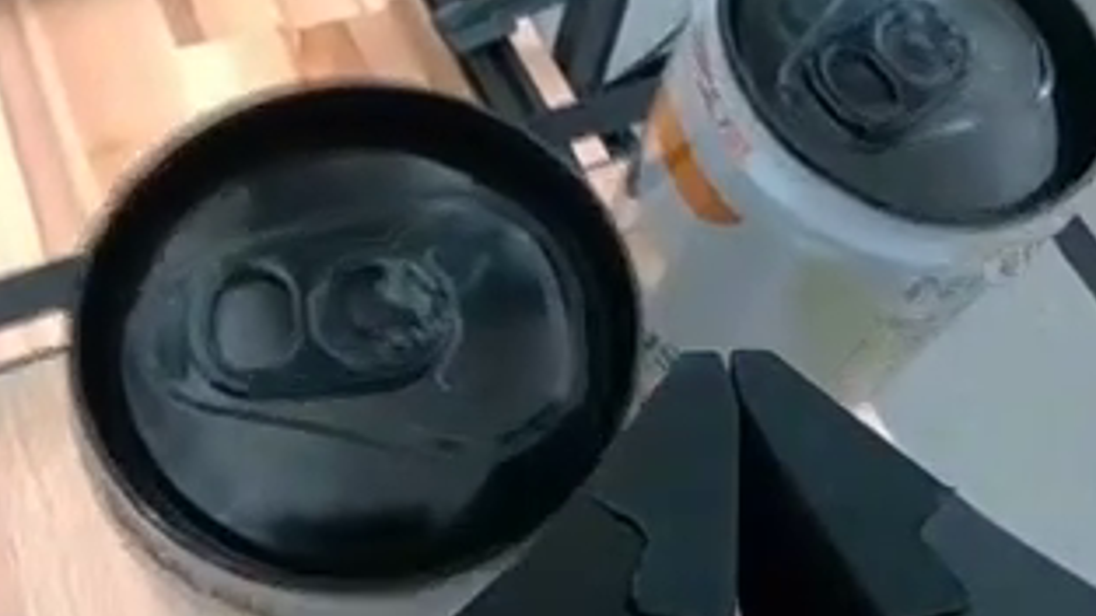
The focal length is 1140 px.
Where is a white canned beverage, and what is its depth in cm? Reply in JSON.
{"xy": [887, 103], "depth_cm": 14.1}
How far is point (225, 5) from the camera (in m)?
0.490
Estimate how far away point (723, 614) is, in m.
0.061
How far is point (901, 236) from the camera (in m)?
0.133
